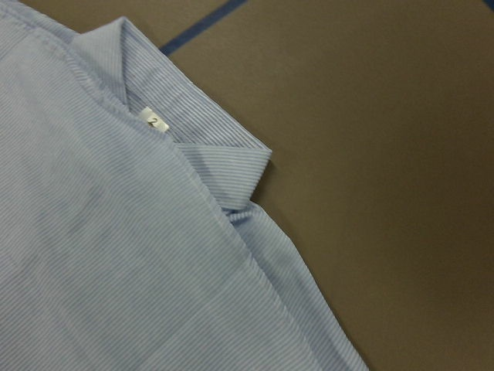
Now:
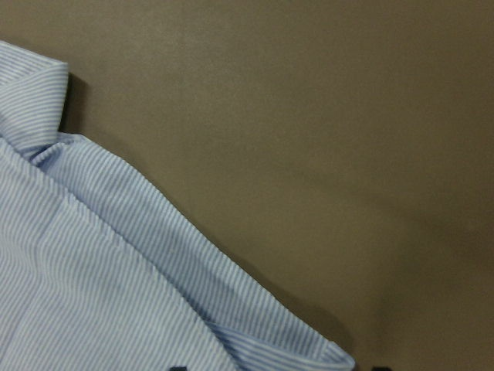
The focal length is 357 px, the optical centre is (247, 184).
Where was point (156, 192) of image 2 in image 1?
[309, 275]
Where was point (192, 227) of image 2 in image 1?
[330, 311]
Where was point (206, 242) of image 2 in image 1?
[340, 328]
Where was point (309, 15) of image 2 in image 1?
[462, 192]
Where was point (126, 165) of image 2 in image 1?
[293, 247]
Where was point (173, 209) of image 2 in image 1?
[318, 293]
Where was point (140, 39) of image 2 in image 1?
[330, 153]
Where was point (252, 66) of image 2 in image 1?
[410, 211]
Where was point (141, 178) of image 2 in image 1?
[301, 260]
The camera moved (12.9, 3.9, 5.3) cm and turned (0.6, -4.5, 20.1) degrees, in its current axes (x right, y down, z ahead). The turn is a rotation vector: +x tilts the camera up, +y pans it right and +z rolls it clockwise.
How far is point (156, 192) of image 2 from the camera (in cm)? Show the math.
In image 1: (309, 275)
Lens distortion: small
With the camera's turn undone = (309, 275) rotated by (-0.6, 4.5, -20.1) degrees = (367, 248)
Shift in x = 367 - 156 = 211 px
Pixels from centre = 367 - 247 = 120 px
Depth = (focal length * move right - pixels from centre * move ahead) / shift = (357 * 12.9 - 120 * 5.3) / 211 = (4605.3 - 636) / 211 = 3969.3 / 211 = 18.8 cm
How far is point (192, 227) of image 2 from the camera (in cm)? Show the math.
In image 1: (330, 311)
Lens distortion: small
With the camera's turn undone = (330, 311) rotated by (-0.6, 4.5, -20.1) degrees = (401, 276)
Shift in x = 401 - 192 = 209 px
Pixels from centre = 401 - 247 = 154 px
Depth = (focal length * move right - pixels from centre * move ahead) / shift = (357 * 12.9 - 154 * 5.3) / 209 = (4605.3 - 816.2) / 209 = 3789.1 / 209 = 18.1 cm
